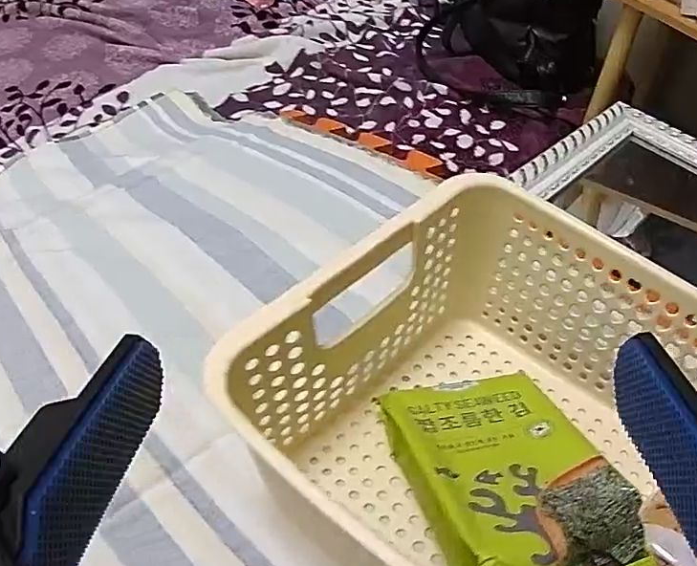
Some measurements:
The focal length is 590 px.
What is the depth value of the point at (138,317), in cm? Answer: Around 36.9 cm
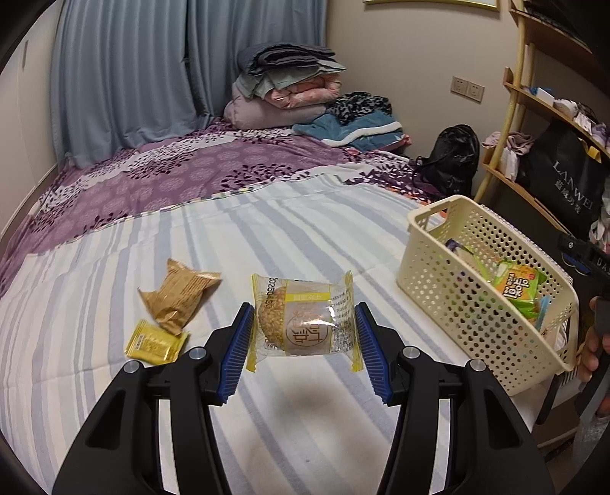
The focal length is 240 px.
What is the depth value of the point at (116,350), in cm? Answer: Around 20.3 cm
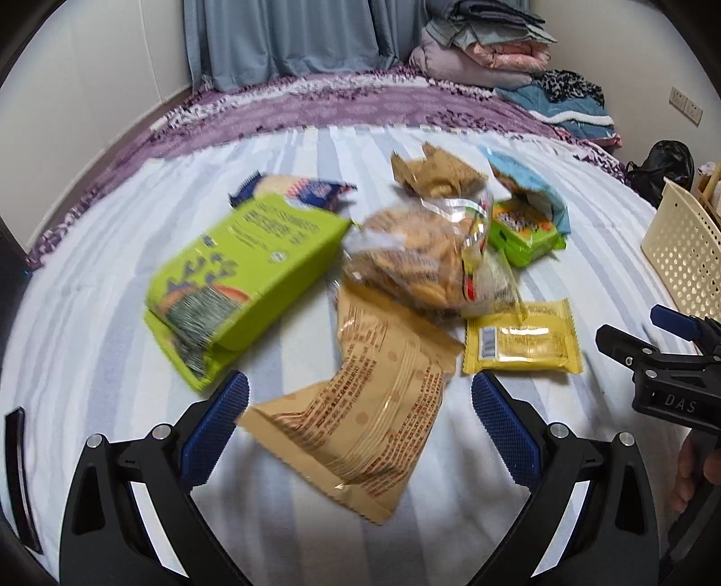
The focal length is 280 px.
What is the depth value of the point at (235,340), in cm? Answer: Around 13.9 cm
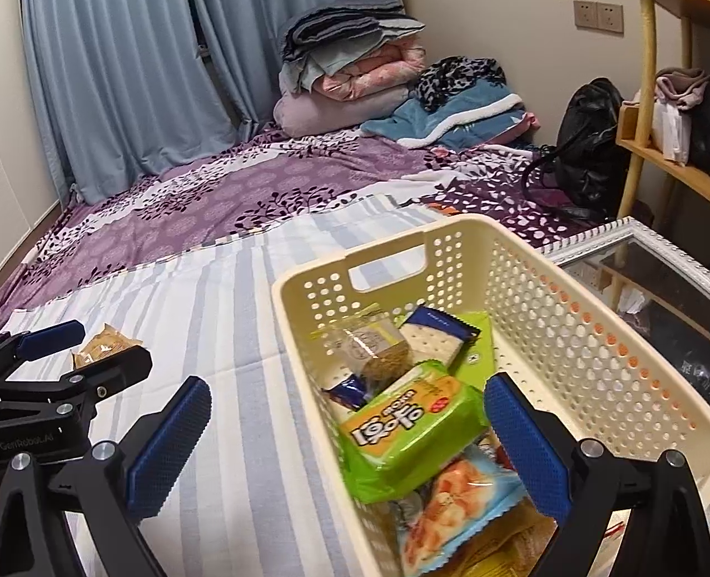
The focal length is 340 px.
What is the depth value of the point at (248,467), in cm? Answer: Around 24.0 cm
